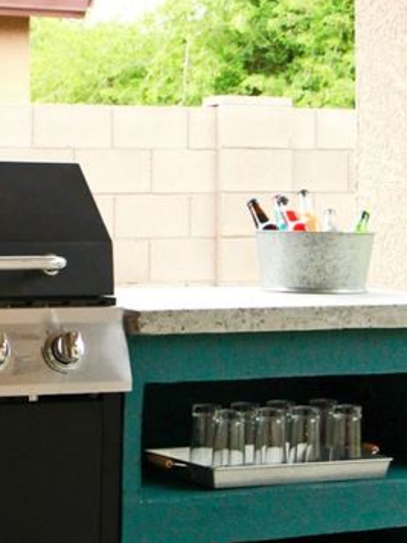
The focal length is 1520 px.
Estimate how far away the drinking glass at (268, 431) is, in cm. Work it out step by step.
Edge pixels: (270, 404), (270, 465)
True size ≈ 12.6 cm
Apparent size = 465 - 404 = 61 px
Distance = focal length × true size / apparent size = 1520 × 12.6 / 61 = 314.0 cm
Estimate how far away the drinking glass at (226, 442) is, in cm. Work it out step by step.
Edge pixels: (228, 408), (228, 466)
True size ≈ 11.8 cm
Apparent size = 466 - 408 = 58 px
Distance = focal length × true size / apparent size = 1520 × 11.8 / 58 = 309.2 cm
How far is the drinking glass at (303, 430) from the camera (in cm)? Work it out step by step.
Edge pixels: (303, 405), (304, 463)
True size ≈ 12.0 cm
Apparent size = √((304 - 303)² + (463 - 405)²) = 58 px
Distance = focal length × true size / apparent size = 1520 × 12.0 / 58 = 314.5 cm
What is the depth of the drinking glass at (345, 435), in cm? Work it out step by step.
Edge pixels: (342, 403), (343, 460)
True size ≈ 11.8 cm
Apparent size = √((343 - 342)² + (460 - 403)²) = 57 px
Distance = focal length × true size / apparent size = 1520 × 11.8 / 57 = 314.7 cm
